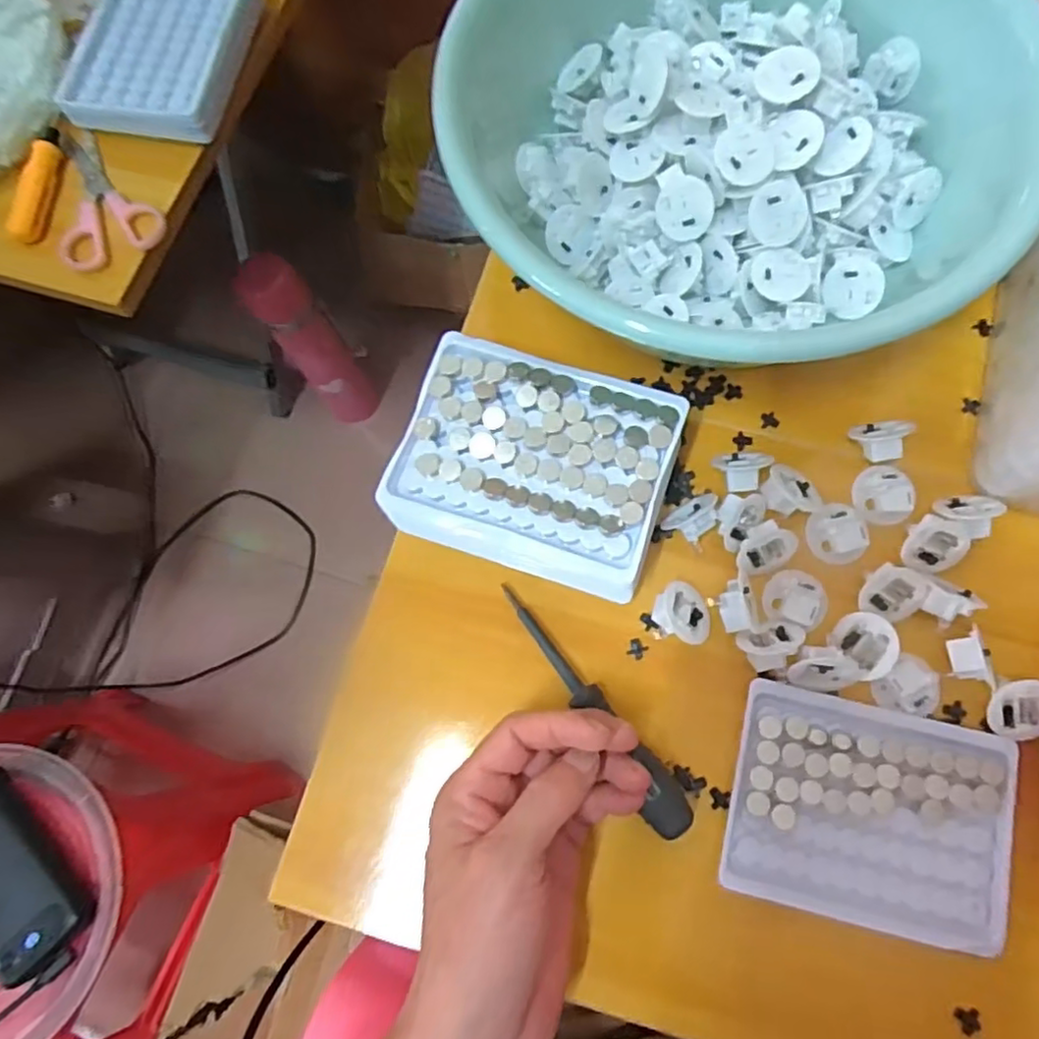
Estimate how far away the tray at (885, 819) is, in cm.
31.3
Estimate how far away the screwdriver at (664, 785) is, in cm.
32.6
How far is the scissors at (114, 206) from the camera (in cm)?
42.8
